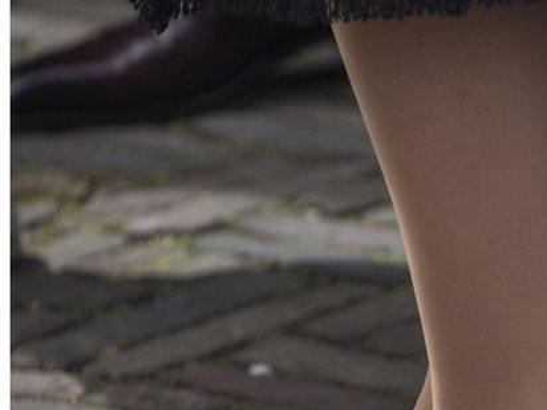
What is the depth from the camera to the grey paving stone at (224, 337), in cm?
337.0
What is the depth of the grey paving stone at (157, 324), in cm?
341.0
